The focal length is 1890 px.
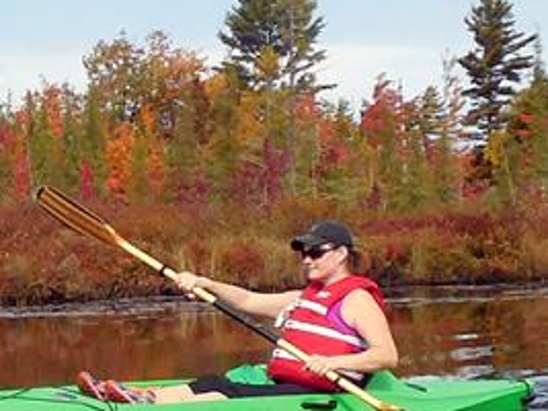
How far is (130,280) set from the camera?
92.1 feet

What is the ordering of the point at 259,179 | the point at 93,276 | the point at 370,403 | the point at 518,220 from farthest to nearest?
1. the point at 259,179
2. the point at 518,220
3. the point at 93,276
4. the point at 370,403

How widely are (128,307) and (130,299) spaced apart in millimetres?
1517

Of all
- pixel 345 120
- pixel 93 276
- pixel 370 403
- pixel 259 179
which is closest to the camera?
pixel 370 403

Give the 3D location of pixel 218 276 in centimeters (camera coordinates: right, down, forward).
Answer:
(-83, 106, 2813)

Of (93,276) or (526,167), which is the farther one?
(526,167)

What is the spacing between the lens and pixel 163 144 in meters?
63.9

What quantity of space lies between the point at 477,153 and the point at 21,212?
3611 centimetres

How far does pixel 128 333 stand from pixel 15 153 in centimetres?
4017

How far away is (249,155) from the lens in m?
54.5

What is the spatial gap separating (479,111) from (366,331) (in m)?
56.9

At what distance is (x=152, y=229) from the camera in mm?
30544

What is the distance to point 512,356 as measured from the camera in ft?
57.2

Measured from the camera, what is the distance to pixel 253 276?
27.8 m

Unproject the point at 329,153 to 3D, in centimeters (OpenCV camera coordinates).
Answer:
(189, -180, 6519)

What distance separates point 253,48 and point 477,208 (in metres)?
42.6

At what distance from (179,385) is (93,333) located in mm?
9747

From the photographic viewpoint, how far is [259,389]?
38.1 feet

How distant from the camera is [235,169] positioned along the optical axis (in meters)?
55.9

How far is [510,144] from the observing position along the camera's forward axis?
2390 inches

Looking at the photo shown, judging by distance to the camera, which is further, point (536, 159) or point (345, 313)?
point (536, 159)

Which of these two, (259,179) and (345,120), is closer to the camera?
(259,179)

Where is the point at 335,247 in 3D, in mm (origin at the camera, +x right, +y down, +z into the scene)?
(369, 254, 11415)
